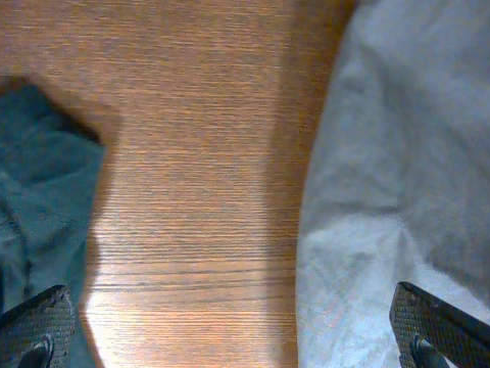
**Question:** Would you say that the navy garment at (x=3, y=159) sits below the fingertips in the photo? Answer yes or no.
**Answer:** no

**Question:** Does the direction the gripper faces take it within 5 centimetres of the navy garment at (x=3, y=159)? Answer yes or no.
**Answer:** no

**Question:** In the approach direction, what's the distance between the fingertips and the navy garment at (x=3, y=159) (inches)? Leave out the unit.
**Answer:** 2.7

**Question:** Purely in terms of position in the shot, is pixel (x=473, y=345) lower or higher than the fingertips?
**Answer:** lower

